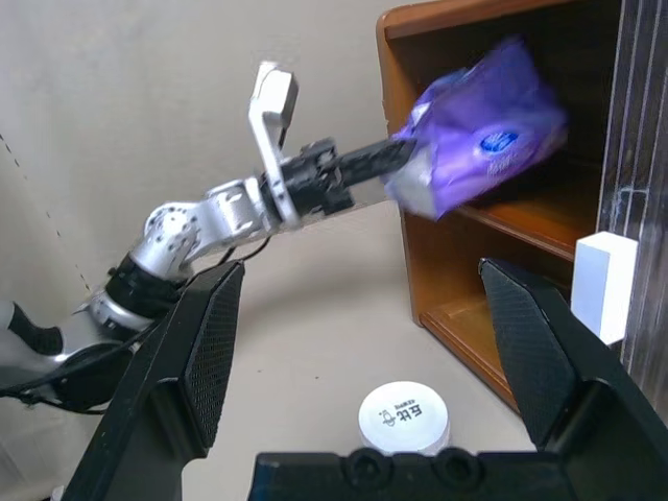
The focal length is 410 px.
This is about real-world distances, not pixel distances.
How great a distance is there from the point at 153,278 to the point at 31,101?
62.3cm

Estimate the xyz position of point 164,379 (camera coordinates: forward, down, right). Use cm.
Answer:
(6.7, 2.1, -2.7)

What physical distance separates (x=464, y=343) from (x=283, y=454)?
0.330 meters

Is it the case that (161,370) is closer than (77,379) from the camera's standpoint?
Yes

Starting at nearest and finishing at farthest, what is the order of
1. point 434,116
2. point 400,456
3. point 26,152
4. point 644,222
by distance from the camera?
point 400,456, point 644,222, point 434,116, point 26,152

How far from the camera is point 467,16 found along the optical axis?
23.2 cm

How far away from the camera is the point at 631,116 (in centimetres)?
16.8

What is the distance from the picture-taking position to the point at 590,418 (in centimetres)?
6.9

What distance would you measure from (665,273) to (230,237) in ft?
0.927

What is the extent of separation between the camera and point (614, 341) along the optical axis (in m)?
0.205

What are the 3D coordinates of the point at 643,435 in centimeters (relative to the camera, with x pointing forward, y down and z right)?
(6.0, 2.8, 4.6)

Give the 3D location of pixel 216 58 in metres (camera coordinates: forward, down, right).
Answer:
(0.783, -0.366, -0.215)

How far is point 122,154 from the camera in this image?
79.9cm

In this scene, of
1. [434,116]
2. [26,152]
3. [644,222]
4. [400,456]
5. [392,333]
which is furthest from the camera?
[26,152]

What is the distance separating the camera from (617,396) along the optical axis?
6.4 cm

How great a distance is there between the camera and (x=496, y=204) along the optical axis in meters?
0.295

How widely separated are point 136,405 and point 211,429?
0.79 inches

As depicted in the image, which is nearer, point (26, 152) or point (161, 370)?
point (161, 370)

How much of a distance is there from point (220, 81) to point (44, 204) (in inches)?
16.46

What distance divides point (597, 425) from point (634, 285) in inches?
6.18

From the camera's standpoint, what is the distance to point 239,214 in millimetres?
339

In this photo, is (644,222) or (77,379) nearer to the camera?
(644,222)

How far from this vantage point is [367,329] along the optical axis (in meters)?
0.442
